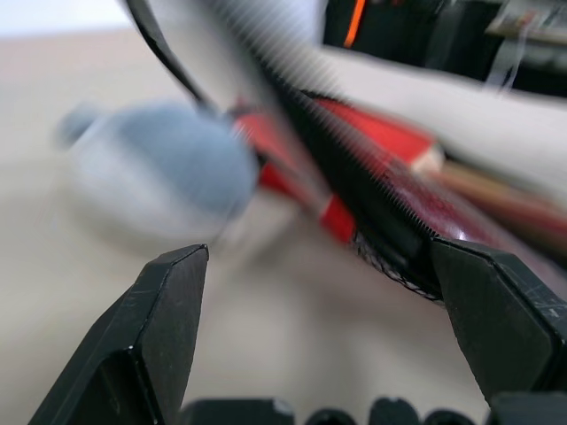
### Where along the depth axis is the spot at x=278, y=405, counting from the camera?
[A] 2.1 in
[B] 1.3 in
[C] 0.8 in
A

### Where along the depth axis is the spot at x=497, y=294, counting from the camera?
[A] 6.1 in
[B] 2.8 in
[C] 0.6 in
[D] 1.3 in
B

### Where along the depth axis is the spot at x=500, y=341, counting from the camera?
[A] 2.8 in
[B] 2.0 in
A

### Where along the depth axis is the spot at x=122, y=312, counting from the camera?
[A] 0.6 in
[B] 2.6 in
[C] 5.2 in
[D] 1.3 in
B

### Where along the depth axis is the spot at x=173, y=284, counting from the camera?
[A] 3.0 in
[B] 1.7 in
A

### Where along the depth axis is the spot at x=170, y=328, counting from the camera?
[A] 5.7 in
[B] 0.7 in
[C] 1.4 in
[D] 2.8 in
D

